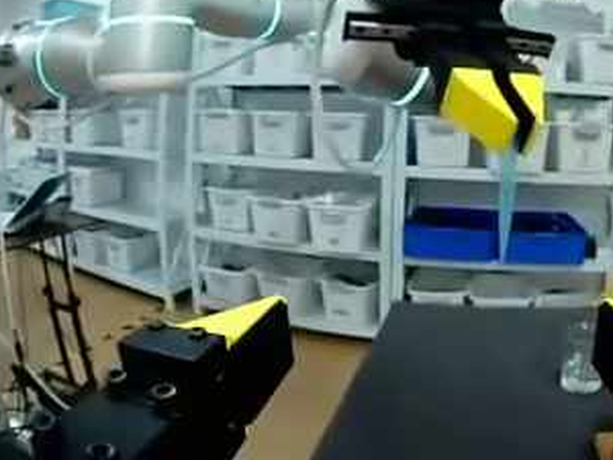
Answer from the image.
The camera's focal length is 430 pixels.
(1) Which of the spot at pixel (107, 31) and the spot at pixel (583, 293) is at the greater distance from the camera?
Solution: the spot at pixel (583, 293)
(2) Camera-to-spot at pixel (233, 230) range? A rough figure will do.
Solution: 2.5 meters
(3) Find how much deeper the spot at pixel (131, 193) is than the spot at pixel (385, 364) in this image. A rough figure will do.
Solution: 2.7 meters
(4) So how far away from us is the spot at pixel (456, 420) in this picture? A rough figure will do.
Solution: 0.5 meters
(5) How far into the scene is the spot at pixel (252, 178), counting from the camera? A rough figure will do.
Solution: 2.8 meters
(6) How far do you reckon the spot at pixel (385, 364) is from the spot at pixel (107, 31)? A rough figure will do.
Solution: 0.6 meters
